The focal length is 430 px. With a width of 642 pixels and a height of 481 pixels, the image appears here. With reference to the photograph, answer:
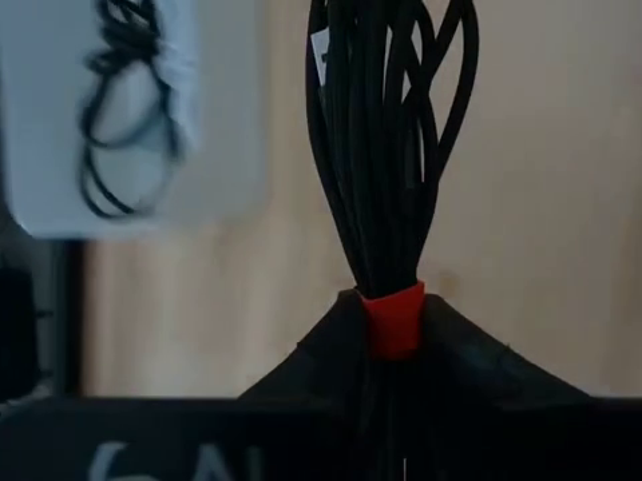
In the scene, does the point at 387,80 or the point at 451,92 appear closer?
the point at 387,80

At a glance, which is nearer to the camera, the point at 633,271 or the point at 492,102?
the point at 633,271

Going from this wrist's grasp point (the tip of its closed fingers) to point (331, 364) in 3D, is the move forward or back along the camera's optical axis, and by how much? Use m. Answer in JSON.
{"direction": "back", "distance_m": 0.040}

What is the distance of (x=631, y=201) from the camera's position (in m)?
0.169

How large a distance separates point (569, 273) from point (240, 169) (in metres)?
0.187

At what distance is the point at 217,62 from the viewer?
24.9cm

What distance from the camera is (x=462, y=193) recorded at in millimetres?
206

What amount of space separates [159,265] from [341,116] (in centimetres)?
26.2

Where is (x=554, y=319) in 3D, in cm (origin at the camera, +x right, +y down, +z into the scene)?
(10.6, 3.6, 18.8)

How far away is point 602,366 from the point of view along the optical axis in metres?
0.178

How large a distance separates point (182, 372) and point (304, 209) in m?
0.156

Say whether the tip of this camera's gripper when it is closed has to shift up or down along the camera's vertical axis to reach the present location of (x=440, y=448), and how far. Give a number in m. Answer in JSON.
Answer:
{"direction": "down", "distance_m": 0.018}

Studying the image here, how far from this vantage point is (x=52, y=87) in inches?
11.92

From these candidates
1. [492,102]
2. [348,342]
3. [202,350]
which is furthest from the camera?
[202,350]

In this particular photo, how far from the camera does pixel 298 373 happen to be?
0.215 ft

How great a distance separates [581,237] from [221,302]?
21.6 cm

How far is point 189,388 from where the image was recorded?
0.314m

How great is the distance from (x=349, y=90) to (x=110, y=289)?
321mm

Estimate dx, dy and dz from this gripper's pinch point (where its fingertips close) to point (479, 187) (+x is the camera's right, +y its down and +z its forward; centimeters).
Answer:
(5.7, -4.5, 9.4)

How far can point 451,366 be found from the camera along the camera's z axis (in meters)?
0.072

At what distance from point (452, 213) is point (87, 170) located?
25.3cm

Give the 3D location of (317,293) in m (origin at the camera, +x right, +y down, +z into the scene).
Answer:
(-0.001, 0.031, 0.253)

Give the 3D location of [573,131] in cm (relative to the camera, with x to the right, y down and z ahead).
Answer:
(11.0, -4.7, 17.9)

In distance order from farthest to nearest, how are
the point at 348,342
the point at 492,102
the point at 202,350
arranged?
1. the point at 202,350
2. the point at 492,102
3. the point at 348,342

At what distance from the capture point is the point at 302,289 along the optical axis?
0.847 feet

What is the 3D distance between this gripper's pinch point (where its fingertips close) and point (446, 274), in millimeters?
113

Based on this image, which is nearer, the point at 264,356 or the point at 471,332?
the point at 471,332
